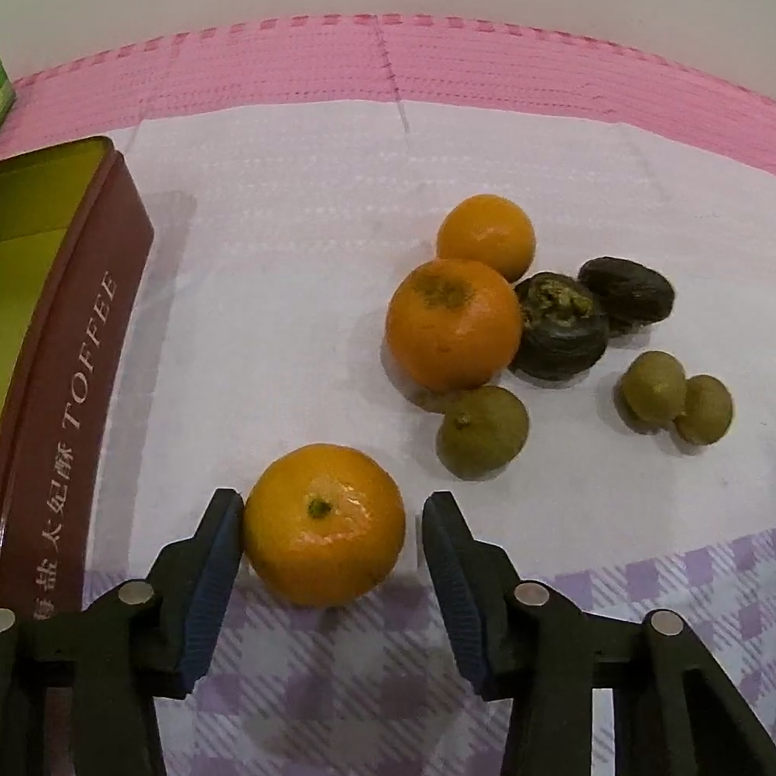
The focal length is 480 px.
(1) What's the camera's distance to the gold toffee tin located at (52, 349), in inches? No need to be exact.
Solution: 5 inches
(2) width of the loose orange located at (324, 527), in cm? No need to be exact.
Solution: 4 centimetres
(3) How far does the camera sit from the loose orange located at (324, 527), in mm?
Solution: 105 millimetres
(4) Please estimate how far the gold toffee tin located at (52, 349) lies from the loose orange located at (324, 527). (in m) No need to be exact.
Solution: 0.09 metres
